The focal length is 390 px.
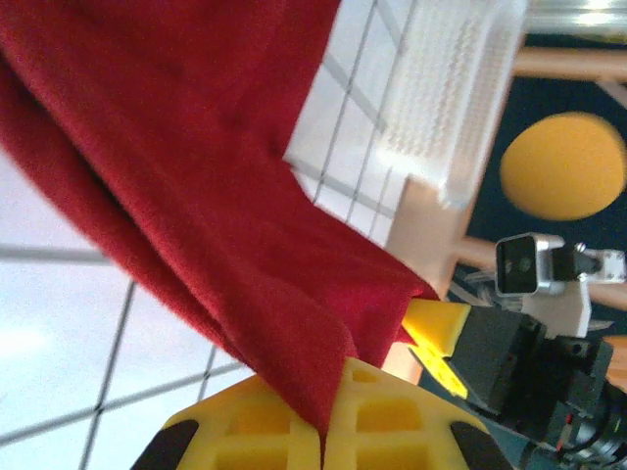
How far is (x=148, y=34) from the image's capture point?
0.649 feet

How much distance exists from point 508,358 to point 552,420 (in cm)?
3.8

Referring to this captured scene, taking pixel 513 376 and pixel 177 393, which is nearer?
pixel 513 376

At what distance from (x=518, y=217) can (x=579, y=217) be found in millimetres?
90

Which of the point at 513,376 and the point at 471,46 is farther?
the point at 471,46

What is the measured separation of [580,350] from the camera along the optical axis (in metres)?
0.22

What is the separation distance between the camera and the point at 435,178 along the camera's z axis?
453 mm

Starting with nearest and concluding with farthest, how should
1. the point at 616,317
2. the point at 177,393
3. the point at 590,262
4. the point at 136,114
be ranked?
the point at 136,114 < the point at 590,262 < the point at 177,393 < the point at 616,317

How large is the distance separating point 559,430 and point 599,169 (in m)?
0.59

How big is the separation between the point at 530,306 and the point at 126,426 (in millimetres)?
291

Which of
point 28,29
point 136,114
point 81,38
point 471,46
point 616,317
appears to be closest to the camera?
point 28,29

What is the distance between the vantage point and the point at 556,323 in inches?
9.71

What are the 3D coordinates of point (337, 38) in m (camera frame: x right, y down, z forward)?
(0.024, -0.187, 0.362)

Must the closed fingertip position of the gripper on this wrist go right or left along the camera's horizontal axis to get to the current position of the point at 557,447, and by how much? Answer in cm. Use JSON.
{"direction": "right", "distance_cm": 12.6}

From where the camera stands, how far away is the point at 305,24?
11.55 inches

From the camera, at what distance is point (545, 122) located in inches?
26.27

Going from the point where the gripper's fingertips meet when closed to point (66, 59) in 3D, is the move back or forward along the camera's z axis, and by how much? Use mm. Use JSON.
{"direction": "forward", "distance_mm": 65}

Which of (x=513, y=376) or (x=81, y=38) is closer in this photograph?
(x=81, y=38)

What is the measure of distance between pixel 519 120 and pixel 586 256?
1.703 feet

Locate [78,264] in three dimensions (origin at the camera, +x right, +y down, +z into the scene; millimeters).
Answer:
(-126, 15, 208)

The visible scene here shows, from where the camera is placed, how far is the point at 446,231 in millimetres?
722

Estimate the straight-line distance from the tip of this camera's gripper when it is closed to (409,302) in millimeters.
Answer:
157

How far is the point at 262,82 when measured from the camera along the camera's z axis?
0.909 ft

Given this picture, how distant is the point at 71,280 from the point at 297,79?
0.21m

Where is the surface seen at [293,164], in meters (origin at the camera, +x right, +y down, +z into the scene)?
(-0.017, -0.067, 0.358)

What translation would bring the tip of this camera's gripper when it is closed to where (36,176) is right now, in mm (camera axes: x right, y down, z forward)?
(-105, -57, 51)

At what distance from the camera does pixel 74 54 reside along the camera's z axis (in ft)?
0.55
